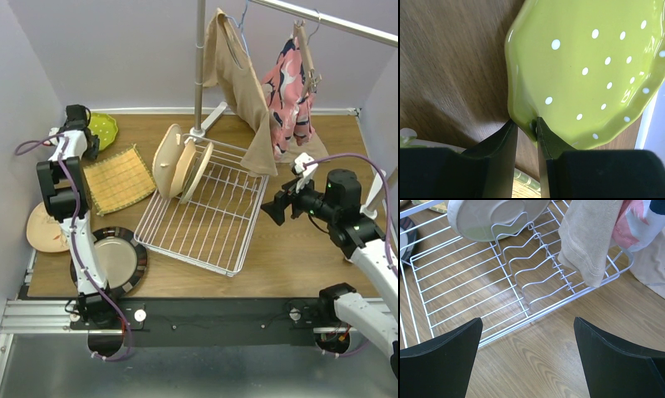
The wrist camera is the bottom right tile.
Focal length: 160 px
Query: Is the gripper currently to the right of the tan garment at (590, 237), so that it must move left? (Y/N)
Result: N
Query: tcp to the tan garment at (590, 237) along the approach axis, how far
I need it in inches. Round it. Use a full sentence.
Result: The tan garment at (590, 237) lies ahead of the gripper tips, along the gripper axis, by 2 inches.
